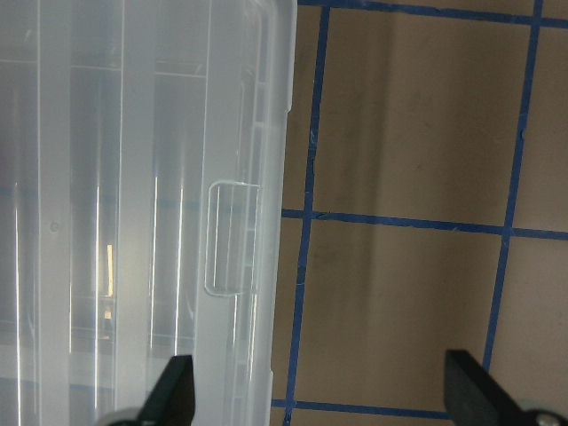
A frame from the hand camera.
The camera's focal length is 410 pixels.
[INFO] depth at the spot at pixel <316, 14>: 45.7 cm
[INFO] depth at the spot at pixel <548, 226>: 48.6 cm
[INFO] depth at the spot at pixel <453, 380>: 13.8 cm
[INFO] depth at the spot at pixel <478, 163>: 47.8 cm
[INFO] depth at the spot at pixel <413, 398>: 51.2 cm
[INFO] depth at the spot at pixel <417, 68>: 46.4 cm
